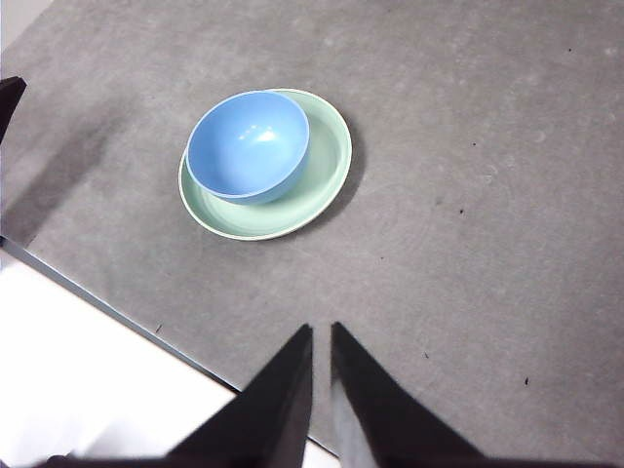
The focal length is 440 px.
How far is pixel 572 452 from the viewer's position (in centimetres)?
34.1

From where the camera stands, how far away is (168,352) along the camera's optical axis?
0.441 metres

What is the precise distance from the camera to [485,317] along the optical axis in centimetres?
39.6

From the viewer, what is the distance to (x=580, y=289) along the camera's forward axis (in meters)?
0.391

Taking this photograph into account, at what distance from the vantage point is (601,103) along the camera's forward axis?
0.464m

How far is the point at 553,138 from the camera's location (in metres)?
0.457

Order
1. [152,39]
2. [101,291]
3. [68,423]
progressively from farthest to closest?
[152,39], [101,291], [68,423]

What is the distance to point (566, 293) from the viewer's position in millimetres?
391

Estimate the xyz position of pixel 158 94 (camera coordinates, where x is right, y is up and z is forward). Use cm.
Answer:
(-21.9, 18.9, 60.0)

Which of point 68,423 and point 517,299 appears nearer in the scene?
point 517,299

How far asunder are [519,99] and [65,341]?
55.3 cm

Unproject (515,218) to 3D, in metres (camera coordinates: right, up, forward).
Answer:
(0.190, 0.013, 0.429)

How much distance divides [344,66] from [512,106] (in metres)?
0.206

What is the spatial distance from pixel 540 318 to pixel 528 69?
0.938 ft

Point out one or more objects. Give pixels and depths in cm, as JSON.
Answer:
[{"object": "plate", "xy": [327, 171], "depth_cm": 48.3}, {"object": "bowl", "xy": [249, 145], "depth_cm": 50.4}]

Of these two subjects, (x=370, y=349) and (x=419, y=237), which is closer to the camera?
(x=370, y=349)

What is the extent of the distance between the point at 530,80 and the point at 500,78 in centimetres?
3.2

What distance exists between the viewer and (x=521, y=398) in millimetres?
364
